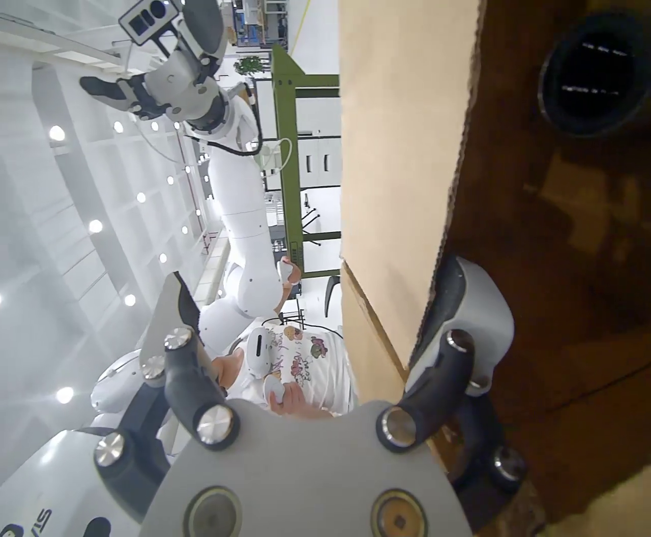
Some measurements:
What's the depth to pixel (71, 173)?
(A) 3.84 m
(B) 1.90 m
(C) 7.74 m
A
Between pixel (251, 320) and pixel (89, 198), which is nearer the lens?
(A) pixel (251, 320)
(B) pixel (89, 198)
A
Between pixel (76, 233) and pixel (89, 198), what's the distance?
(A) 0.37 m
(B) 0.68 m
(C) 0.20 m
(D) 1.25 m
B
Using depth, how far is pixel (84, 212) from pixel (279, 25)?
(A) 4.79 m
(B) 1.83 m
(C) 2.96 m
A
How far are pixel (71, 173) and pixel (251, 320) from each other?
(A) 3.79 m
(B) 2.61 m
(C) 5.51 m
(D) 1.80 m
C
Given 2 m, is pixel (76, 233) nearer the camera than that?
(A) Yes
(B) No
B
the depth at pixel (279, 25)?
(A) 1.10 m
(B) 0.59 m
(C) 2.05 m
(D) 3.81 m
D
